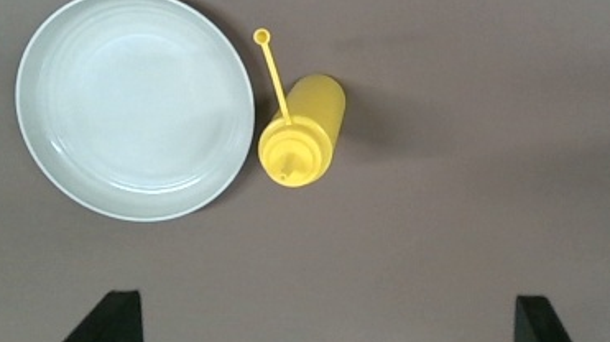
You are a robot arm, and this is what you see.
The sideways correction needed to align the end effector with the yellow squeeze bottle @ (296, 145) is thirty-six millimetres to the left.
The along-axis distance from the fingertips to the yellow squeeze bottle @ (296, 145) works out to two hundred thirty-five millimetres.
